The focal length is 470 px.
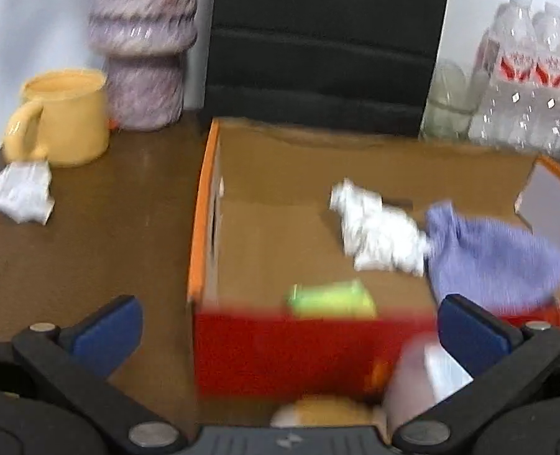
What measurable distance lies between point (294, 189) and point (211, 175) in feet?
0.44

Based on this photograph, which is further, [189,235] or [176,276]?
[189,235]

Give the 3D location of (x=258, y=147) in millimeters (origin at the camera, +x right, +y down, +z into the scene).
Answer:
(-19, -69, 395)

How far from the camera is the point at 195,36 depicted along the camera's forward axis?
500mm

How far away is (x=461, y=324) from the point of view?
0.389ft

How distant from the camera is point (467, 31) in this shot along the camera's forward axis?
0.57m

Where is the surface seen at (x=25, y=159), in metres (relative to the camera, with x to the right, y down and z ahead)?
(-0.241, -0.059, 0.387)

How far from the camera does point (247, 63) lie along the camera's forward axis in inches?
18.97

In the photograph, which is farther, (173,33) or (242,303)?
(173,33)

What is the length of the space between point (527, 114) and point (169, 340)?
1.903 feet

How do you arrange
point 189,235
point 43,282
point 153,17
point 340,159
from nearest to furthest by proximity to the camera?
1. point 43,282
2. point 189,235
3. point 340,159
4. point 153,17

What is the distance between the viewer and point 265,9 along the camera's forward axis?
17.76 inches

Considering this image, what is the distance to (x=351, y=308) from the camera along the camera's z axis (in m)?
0.27

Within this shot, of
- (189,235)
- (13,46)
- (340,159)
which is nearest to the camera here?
(189,235)

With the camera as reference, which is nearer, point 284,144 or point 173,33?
point 284,144

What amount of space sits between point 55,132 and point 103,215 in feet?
0.38

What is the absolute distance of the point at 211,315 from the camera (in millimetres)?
196

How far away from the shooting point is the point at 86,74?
17.99 inches

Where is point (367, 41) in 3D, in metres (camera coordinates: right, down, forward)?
(0.095, -0.201, 0.470)

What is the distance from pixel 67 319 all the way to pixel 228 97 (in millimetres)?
315

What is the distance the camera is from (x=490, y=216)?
44.3cm

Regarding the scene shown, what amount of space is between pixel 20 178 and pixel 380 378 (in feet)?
1.12

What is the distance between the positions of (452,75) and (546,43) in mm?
148
